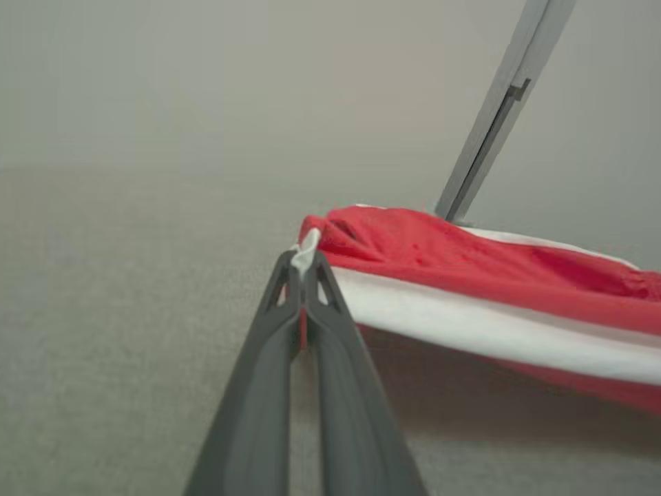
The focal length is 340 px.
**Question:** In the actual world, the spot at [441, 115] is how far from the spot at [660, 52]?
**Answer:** 33.1cm

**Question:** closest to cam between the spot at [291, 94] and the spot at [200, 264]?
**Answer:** the spot at [200, 264]

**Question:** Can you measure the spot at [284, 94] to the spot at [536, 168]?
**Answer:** 47.2cm

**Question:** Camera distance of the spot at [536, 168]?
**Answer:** 62.8cm

